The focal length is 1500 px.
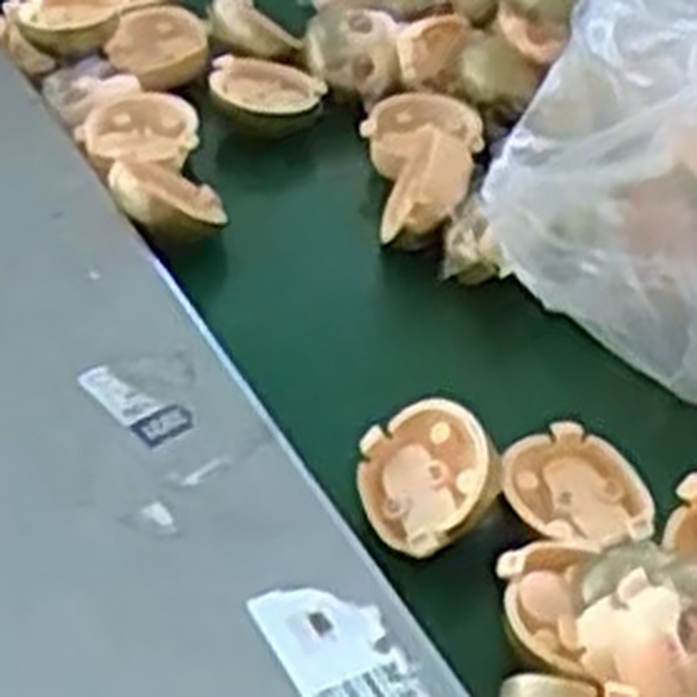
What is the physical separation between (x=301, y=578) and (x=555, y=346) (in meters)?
0.183

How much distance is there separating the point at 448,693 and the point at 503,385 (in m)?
0.196

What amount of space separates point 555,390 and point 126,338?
173mm

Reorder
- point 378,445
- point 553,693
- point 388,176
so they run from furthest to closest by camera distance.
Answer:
point 388,176 → point 378,445 → point 553,693

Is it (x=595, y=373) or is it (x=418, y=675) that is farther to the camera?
(x=595, y=373)

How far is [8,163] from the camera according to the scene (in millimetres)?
609

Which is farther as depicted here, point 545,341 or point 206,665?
point 545,341

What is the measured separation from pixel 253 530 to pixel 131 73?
29.6 cm

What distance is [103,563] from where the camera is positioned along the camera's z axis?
45.2 centimetres

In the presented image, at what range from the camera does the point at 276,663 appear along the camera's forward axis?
42.6cm

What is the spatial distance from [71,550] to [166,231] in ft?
0.598

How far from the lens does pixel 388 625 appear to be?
43.7 centimetres

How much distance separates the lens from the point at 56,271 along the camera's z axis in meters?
0.555

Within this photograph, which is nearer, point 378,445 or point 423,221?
point 378,445

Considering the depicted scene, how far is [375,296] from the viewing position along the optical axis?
0.607 m

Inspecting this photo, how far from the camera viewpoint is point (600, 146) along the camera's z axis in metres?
0.515

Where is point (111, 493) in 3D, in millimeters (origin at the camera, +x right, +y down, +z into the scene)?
(-75, 45, 472)

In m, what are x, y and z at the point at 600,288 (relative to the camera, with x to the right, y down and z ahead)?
(0.085, -0.020, 0.504)

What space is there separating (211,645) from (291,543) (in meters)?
0.043

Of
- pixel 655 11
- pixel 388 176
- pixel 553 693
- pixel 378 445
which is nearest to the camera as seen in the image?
pixel 553 693

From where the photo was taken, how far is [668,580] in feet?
1.376

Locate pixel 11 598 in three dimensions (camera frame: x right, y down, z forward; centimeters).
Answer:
(-9.9, 7.3, 44.1)

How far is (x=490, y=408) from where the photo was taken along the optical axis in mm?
602
